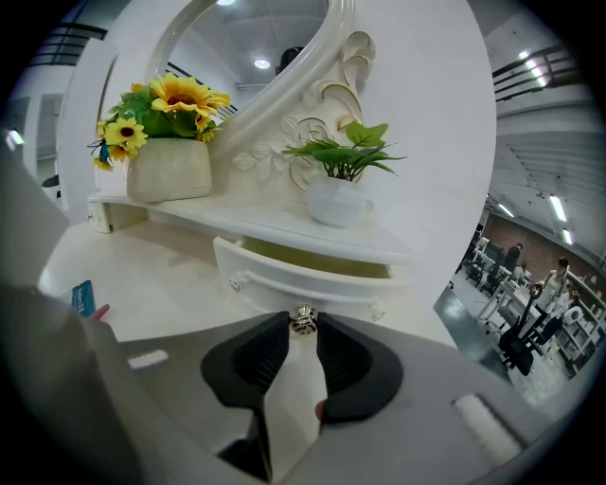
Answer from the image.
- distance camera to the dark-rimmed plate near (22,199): not in this picture
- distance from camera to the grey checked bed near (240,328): no grey checked bed in this image
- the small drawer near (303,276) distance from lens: 10.1 centimeters
